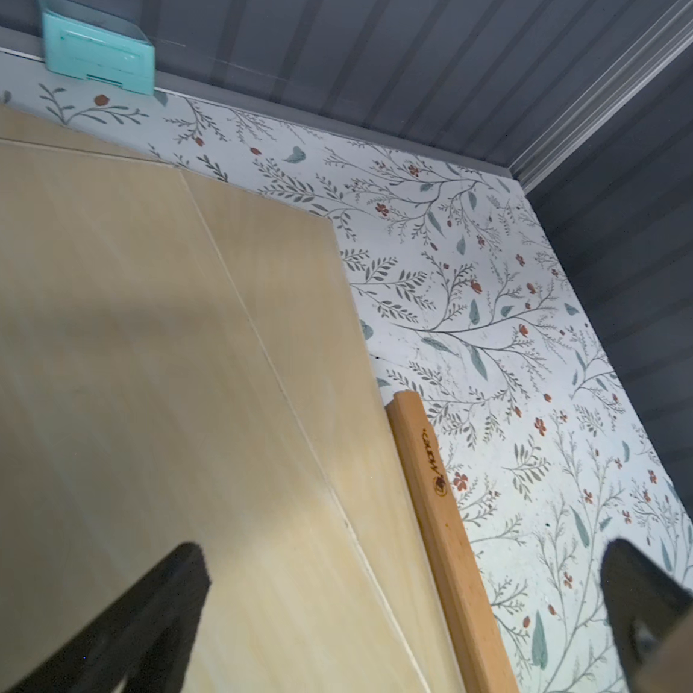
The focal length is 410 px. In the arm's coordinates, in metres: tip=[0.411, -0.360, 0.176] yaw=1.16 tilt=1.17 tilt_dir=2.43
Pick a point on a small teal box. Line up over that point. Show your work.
Small teal box: pixel (96, 46)
Where the gripper would land: (266, 588)
Gap right in the image ~ -0.152 m
Gap up in the image ~ 0.274 m
Image right, in the arm's axes = (cos(yaw), sin(yaw)) = (cos(1.16), sin(1.16)) = (0.399, 0.917)
Image up, in the arm's axes = (-sin(yaw), cos(yaw)) = (-0.917, 0.399)
Move = gap right * image right + gap up * image up = -0.152 * (0.399, 0.917) + 0.274 * (-0.917, 0.399) = (-0.312, -0.030) m
Target = tip + move = (0.411, -0.360) + (-0.312, -0.030) = (0.099, -0.390) m
Length of the move = sqrt((-0.312)**2 + (-0.030)**2) = 0.313 m
Lined up already (within 0.02 m)? 0.313 >= 0.02, so no
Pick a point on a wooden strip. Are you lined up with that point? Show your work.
Wooden strip: pixel (482, 658)
Where the gripper would land: (266, 588)
Gap right in the image ~ 0.107 m
Gap up in the image ~ -0.023 m
Image right, in the arm's axes = (cos(yaw), sin(yaw)) = (cos(1.16), sin(1.16)) = (0.399, 0.917)
Image up, in the arm's axes = (-sin(yaw), cos(yaw)) = (-0.917, 0.399)
Move = gap right * image right + gap up * image up = 0.107 * (0.399, 0.917) + (-0.023) * (-0.917, 0.399) = (0.064, 0.089) m
Target = tip + move = (0.411, -0.360) + (0.064, 0.089) = (0.475, -0.271) m
Length of the move = sqrt(0.064**2 + 0.089**2) = 0.110 m
Lined up (within 0.02 m)? 0.110 >= 0.02, so no
